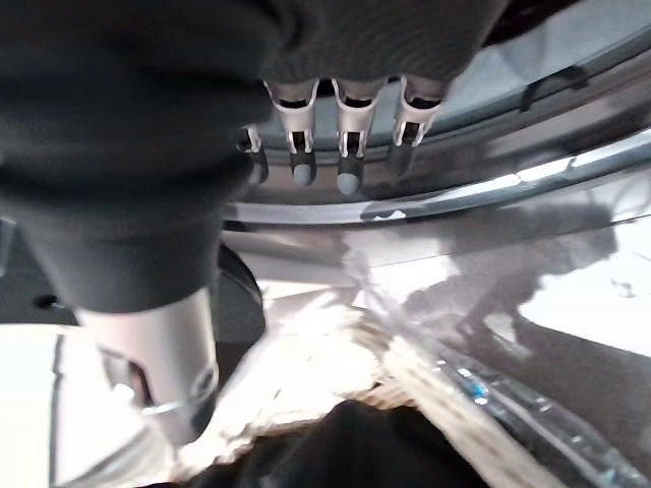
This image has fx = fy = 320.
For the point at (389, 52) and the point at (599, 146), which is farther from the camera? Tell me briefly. It would be the point at (599, 146).
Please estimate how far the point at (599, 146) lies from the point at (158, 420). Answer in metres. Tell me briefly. ~0.292 m
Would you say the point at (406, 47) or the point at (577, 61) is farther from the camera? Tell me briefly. The point at (577, 61), it's more distant.
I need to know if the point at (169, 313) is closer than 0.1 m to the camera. yes
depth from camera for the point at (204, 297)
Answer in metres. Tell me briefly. The depth is 0.080 m.
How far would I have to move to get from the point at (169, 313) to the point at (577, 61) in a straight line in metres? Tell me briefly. I get 0.235 m.
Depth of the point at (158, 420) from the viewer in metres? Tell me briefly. That's 0.087 m.
